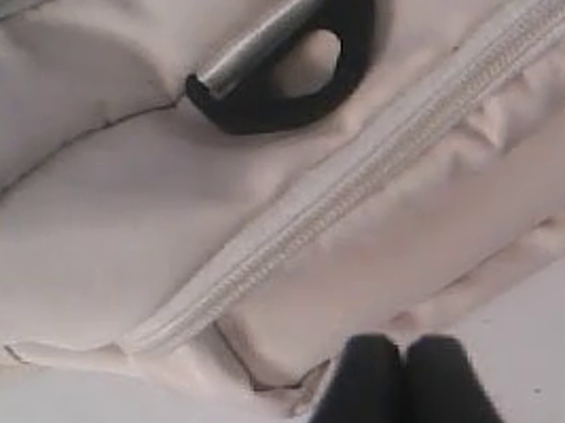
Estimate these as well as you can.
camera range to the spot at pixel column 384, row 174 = 10.6in
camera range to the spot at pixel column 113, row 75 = 11.0in
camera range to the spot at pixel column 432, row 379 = 4.1in
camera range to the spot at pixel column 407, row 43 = 10.8in
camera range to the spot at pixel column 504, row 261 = 13.7in
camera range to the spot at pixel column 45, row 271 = 10.1in
